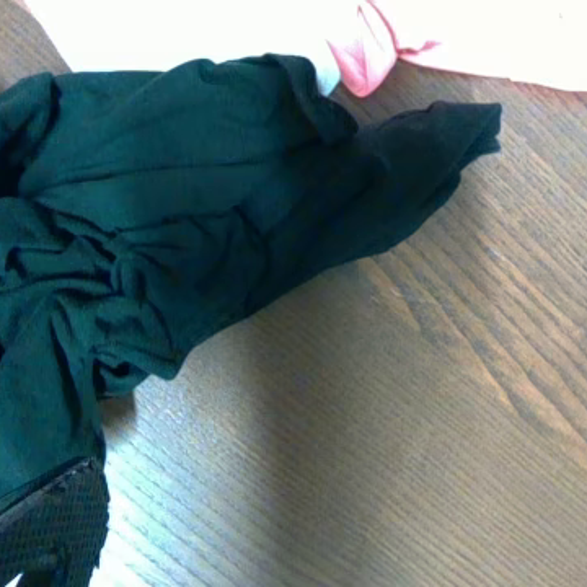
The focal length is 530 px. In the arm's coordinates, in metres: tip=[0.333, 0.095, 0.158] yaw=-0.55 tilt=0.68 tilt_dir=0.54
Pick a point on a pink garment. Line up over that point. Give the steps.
Pink garment: pixel (556, 43)
Going straight down, the gripper lands at: (221, 409)
Gap right in the image ≈ 0.193 m
Gap up in the image ≈ 0.221 m
Image right, in the arm's axes = (cos(yaw), sin(yaw)) = (cos(-0.55), sin(-0.55)) = (0.853, -0.523)
Image up, in the arm's axes = (-sin(yaw), cos(yaw)) = (0.523, 0.853)
Move = gap right × image right + gap up × image up = 0.193 × (0.853, -0.523) + 0.221 × (0.523, 0.853) = (0.280, 0.088) m
New position = tip + move = (0.333, 0.095) + (0.280, 0.088) = (0.613, 0.183) m
Distance to move = √(0.280² + 0.088²) = 0.294 m
Lined up to begin with (within 0.02 m)? 0.294 ≥ 0.02, so no
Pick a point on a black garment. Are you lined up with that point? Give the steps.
Black garment: pixel (106, 206)
Going straight down, the gripper lands at: (221, 409)
Gap right in the image ≈ -0.052 m
Gap up in the image ≈ 0.079 m
Image right, in the arm's axes = (cos(yaw), sin(yaw)) = (cos(-0.55), sin(-0.55)) = (0.853, -0.523)
Image up, in the arm's axes = (-sin(yaw), cos(yaw)) = (0.523, 0.853)
Move = gap right × image right + gap up × image up = -0.052 × (0.853, -0.523) + 0.079 × (0.523, 0.853) = (-0.003, 0.095) m
New position = tip + move = (0.333, 0.095) + (-0.003, 0.095) = (0.330, 0.190) m
Distance to move = √((-0.003)² + 0.095²) = 0.095 m
Lined up (within 0.02 m)? 0.095 ≥ 0.02, so no
